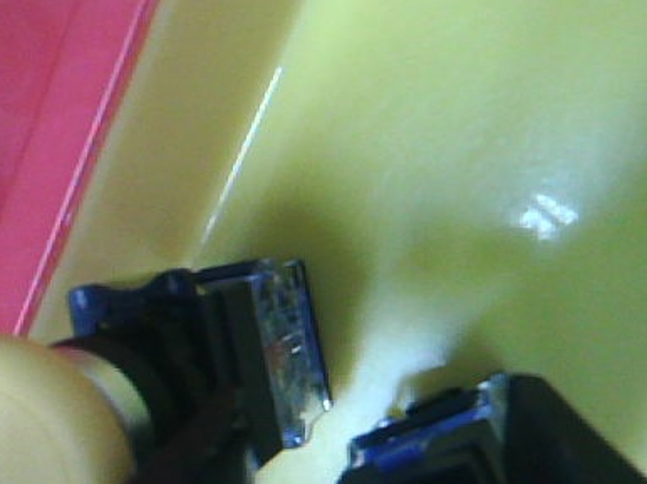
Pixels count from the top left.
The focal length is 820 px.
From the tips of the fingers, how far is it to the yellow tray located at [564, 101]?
Something like 7.4 centimeters.
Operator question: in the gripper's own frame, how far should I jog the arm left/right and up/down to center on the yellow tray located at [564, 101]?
Move 3.2 centimeters right and 3.8 centimeters up.
